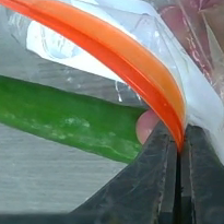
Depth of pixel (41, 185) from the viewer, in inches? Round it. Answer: 13 inches.
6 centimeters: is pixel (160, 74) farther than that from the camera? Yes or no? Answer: Yes.
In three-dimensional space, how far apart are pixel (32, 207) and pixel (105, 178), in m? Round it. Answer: 0.06 meters or so.
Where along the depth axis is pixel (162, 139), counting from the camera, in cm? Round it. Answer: I'd estimate 13 centimeters.
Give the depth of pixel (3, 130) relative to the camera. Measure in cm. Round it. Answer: Approximately 34 centimeters.
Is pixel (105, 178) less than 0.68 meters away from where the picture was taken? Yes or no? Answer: Yes.
